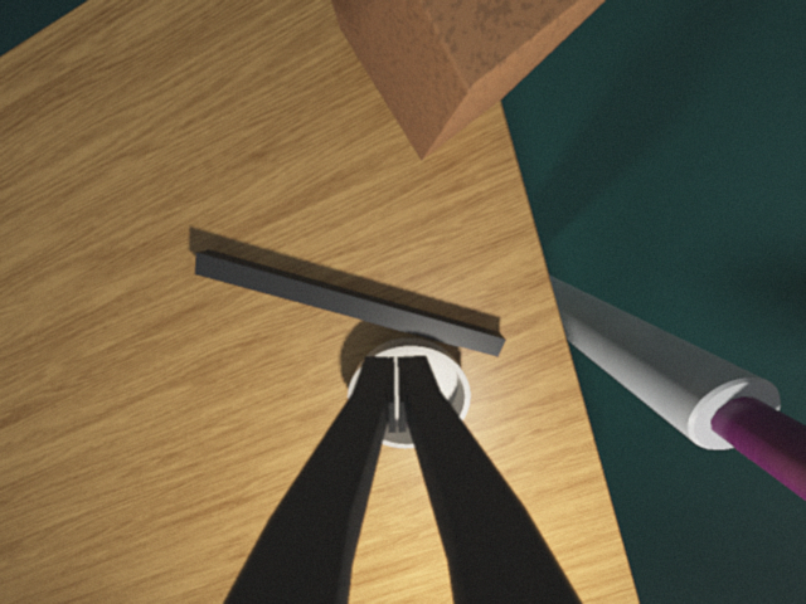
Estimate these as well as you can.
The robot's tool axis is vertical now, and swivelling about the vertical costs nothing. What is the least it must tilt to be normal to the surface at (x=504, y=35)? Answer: 0°.
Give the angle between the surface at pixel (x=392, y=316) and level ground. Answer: 1°.
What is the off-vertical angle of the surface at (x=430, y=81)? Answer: 0°.
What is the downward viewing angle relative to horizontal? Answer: 70°.
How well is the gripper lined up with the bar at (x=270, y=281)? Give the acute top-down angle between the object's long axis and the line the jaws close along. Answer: 18°.
